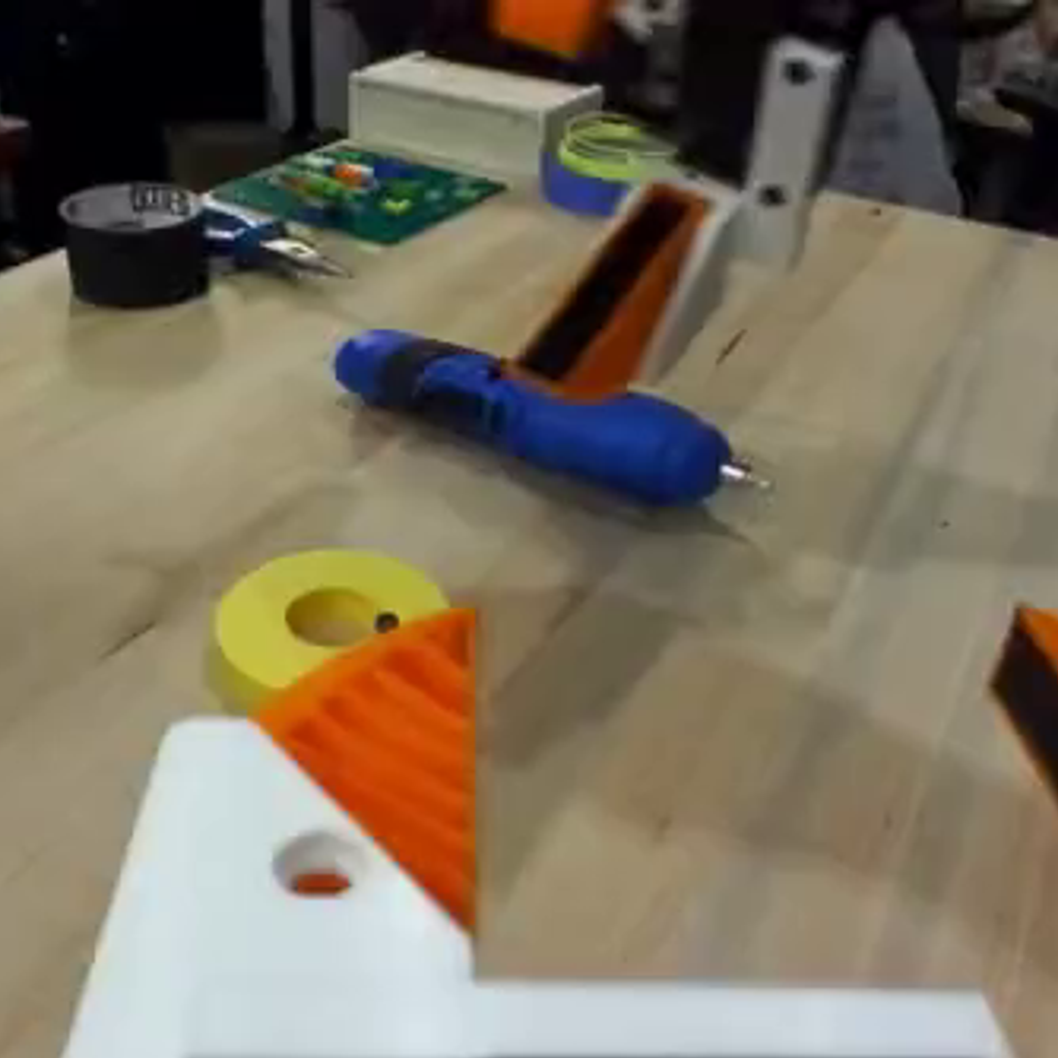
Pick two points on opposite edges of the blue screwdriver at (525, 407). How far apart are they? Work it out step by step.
Physical size ≈ 22.2 cm
Edge pixels: (342, 347), (763, 487)
Size in the image = √((763 - 342)² + (487 - 347)²) = 444 px
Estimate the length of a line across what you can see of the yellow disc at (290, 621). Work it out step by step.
Physical size ≈ 8.6 cm
Edge pixels: (210, 664), (400, 563)
Size in the image = √((400 - 210)² + (664 - 563)²) = 215 px
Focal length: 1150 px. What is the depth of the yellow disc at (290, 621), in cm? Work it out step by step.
Distance from the camera = focal length · physical size / size in the image = 1150 · 8.6 / 215 = 46.0 cm
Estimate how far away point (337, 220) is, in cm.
82.6
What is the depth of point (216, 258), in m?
0.76
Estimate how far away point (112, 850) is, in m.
0.36
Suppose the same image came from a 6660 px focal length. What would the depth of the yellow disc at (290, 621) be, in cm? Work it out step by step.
Distance from the camera = focal length · physical size / size in the image = 6660 · 8.6 / 215 = 266.4 cm
